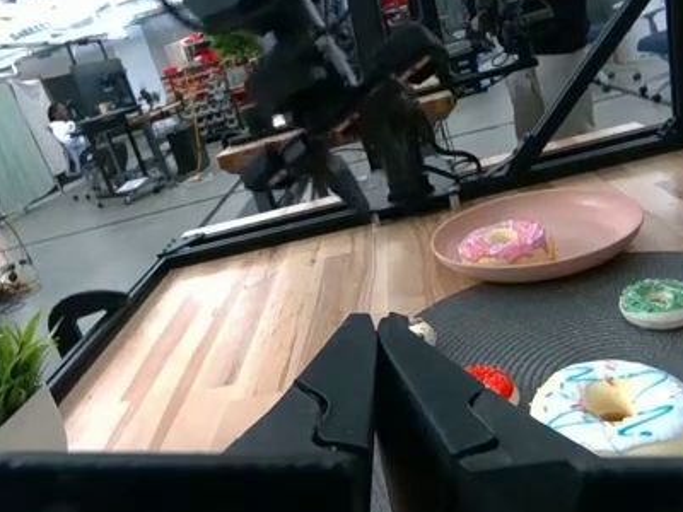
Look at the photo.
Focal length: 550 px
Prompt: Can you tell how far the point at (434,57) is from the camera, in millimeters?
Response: Estimated at 419 mm.

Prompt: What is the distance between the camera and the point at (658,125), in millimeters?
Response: Estimated at 731 mm.

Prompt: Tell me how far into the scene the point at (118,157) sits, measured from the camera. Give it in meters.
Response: 4.55 m from the camera.

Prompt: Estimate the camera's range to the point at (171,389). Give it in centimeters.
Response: It's roughly 50 cm from the lens.

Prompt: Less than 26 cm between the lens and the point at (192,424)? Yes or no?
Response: no

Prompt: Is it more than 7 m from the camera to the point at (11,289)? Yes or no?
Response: no

